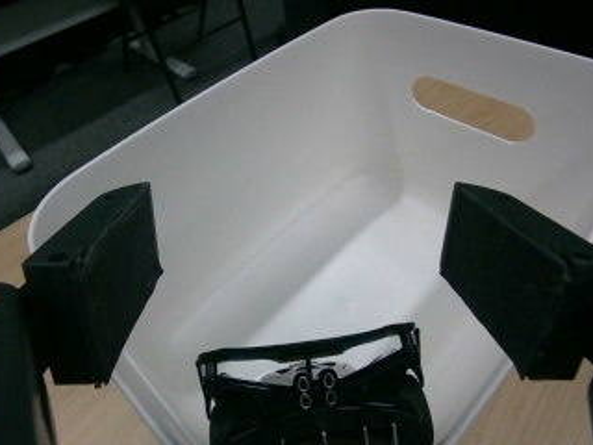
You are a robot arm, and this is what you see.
the spot at pixel [436, 405] depth value:
245mm.
the bin located at [367, 243] range from camera:
326mm.
the spot at pixel [354, 371] camera depth:
112mm.
the spot at pixel [0, 191] distance to camera:
1343mm.
farther item, the spot at pixel [214, 32] vs the spot at pixel [443, 217]:
The spot at pixel [214, 32].
viewer distance to the spot at pixel [590, 82]:
215mm.
the spot at pixel [154, 332] depth from viewpoint:
269mm.
the spot at pixel [590, 82] → the bin located at [367, 243] length:
172mm.
